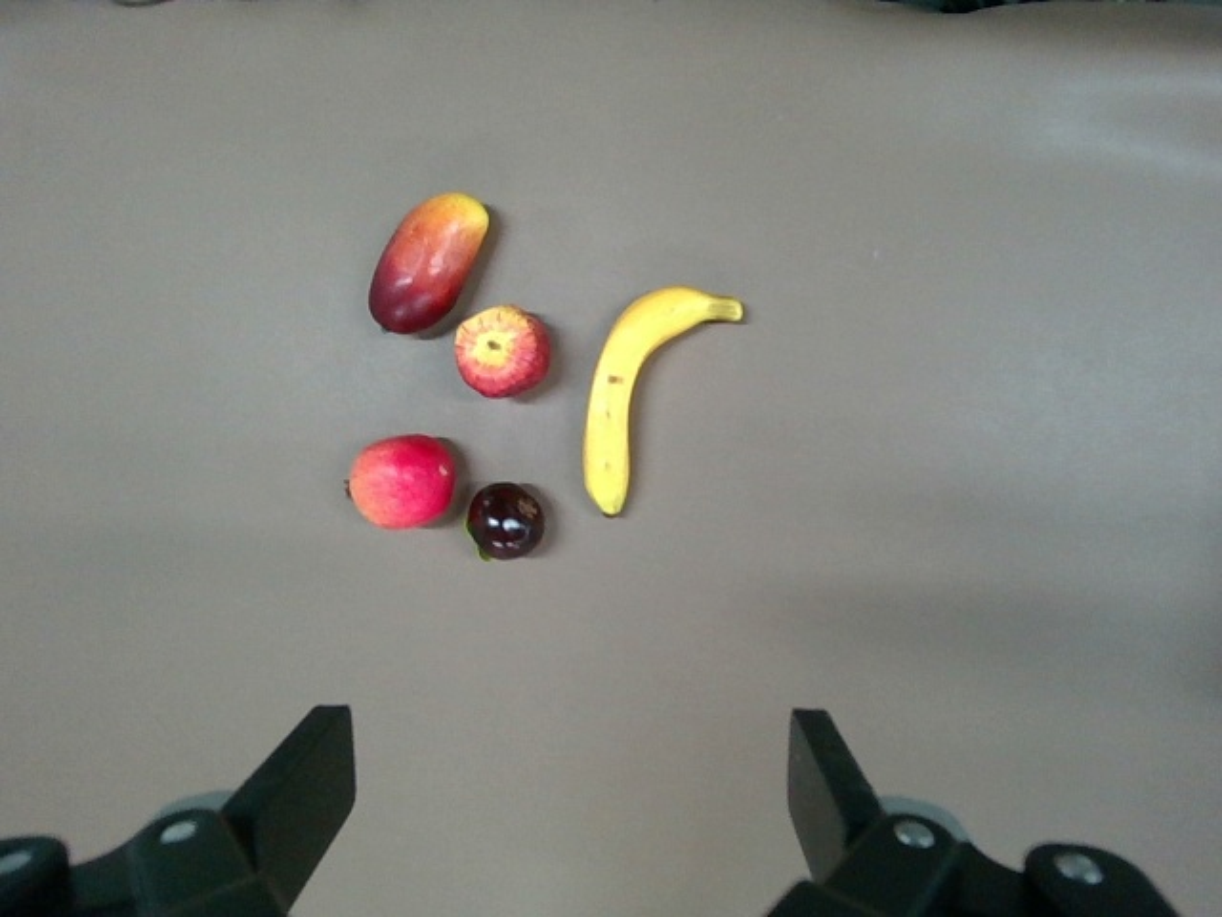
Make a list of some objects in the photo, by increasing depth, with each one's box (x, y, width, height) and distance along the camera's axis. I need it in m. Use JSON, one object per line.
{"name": "red apple", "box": [454, 306, 96, 91], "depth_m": 0.542}
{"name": "yellow banana", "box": [582, 287, 161, 229], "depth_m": 0.554}
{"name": "red apple", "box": [348, 434, 108, 95], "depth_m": 0.555}
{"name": "red apple", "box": [369, 193, 120, 141], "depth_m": 0.558}

